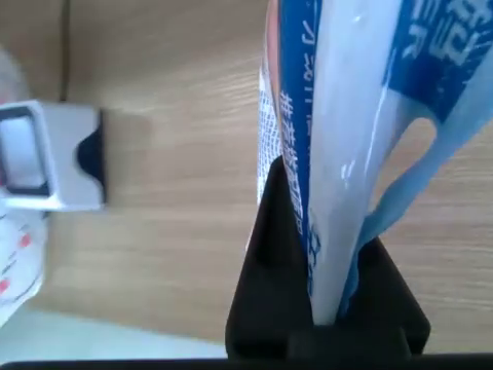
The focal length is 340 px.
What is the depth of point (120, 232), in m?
0.369
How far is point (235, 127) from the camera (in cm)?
30.7
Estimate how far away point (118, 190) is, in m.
0.369
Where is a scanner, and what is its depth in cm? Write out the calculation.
Location: (42, 155)
Endpoints: (41, 101), (46, 210)
Size in the image = √((46 − 41)² + (210 − 101)²) = 109 px
Actual size ≈ 10.6 cm
Distance = focal length × actual size ÷ size in the image = 340 × 10.6 ÷ 109 = 33.1 cm
